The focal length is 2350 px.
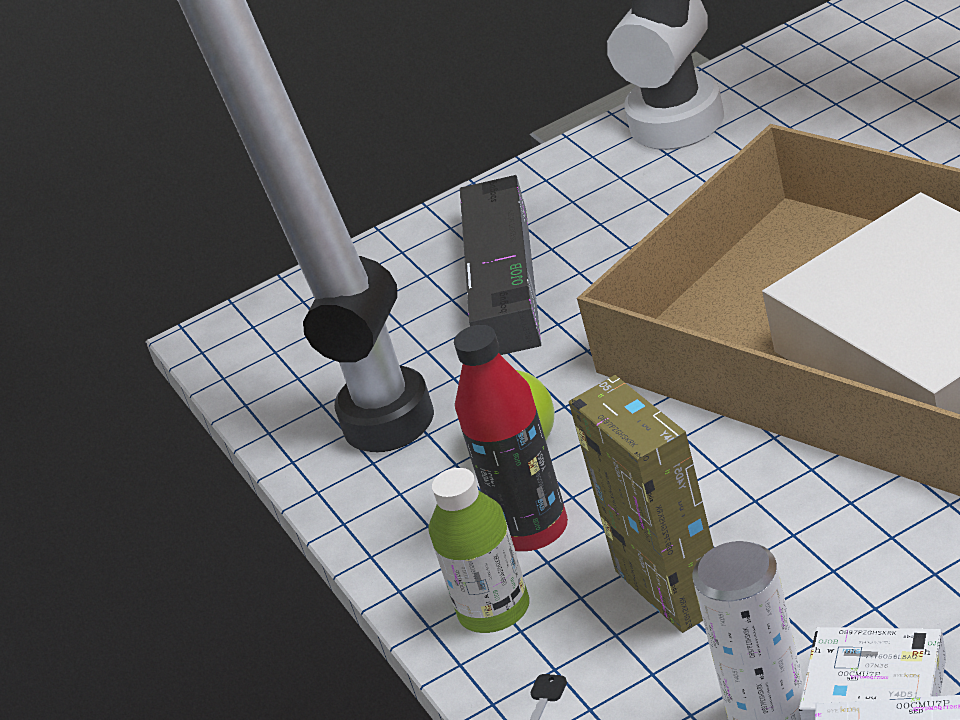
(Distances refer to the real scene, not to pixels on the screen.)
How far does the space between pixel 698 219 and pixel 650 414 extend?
1.294 ft

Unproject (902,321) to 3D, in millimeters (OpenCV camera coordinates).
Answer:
(311, -28, 1728)

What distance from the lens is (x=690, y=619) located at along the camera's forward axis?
63.56 inches

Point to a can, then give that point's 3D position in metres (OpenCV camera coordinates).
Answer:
(749, 632), at (0.167, 0.169, 1.459)

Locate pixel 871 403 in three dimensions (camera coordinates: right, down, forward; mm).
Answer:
(277, 31, 1664)

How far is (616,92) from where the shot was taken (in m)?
3.674

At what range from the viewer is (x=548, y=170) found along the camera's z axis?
6.988 feet

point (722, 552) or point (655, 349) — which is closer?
point (722, 552)

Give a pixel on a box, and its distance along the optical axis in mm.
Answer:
(872, 665), 1515 mm

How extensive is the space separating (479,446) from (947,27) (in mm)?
749

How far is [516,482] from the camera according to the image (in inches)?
66.31

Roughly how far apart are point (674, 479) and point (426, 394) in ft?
1.178

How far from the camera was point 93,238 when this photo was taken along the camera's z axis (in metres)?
4.113

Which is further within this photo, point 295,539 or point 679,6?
point 679,6

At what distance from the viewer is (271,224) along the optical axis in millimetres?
4008

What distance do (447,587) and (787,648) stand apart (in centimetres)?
28.2

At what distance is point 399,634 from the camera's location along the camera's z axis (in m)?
1.686

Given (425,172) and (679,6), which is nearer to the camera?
(679,6)

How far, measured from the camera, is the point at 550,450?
1.810 m
